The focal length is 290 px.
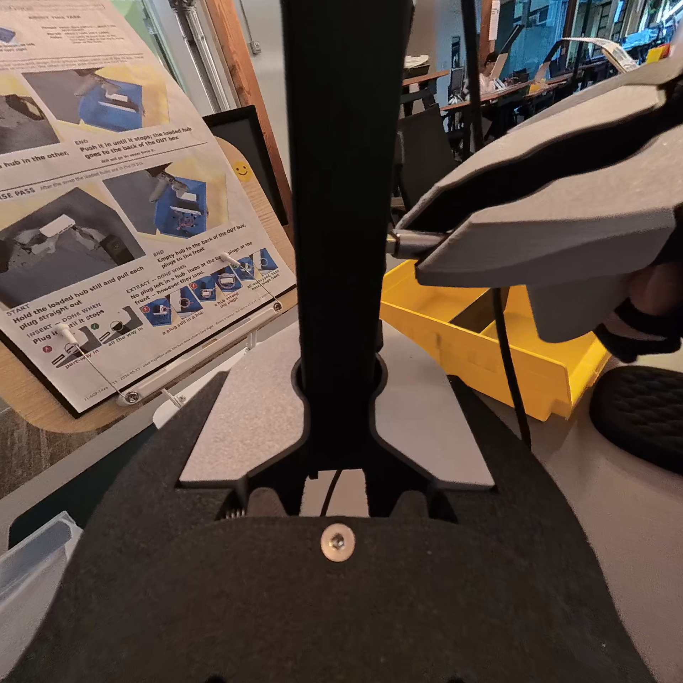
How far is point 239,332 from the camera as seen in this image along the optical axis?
0.35 meters

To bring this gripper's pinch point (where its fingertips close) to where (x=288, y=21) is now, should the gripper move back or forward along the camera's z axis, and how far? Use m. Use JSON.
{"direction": "back", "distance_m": 0.099}

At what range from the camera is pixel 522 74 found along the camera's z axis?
158.67 inches

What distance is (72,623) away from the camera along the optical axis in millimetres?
43

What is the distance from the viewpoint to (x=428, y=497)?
6.4cm

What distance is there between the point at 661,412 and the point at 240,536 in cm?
41.6

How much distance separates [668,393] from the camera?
30.2 centimetres

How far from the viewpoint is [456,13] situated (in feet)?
14.44

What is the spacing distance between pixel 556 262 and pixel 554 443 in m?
0.32

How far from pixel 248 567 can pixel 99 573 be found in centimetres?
2.6

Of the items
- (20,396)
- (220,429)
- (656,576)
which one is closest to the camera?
(220,429)

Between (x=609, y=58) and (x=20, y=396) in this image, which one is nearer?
(x=20, y=396)

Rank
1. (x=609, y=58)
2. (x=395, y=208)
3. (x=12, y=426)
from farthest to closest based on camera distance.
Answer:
(x=395, y=208) > (x=12, y=426) > (x=609, y=58)

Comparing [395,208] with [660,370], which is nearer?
[660,370]

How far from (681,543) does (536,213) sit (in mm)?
329

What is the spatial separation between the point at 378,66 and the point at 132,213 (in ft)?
1.18

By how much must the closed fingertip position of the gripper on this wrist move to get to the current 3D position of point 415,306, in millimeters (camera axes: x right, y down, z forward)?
(142, -57, 401)

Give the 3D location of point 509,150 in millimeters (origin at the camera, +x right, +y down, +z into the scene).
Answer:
(56, -64, 96)

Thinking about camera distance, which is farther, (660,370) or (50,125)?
(660,370)

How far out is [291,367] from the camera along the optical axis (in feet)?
0.31

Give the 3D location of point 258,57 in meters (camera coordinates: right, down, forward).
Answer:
(-1.166, -4.003, 4.038)

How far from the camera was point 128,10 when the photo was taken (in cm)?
286.3

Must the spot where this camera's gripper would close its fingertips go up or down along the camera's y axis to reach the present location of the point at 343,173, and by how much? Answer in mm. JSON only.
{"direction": "up", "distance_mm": 25}

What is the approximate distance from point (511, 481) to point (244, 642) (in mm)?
57

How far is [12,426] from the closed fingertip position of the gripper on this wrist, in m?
2.72

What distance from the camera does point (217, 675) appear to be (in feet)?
0.12

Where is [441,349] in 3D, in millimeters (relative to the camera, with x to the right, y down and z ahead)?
(132, 11, 378)
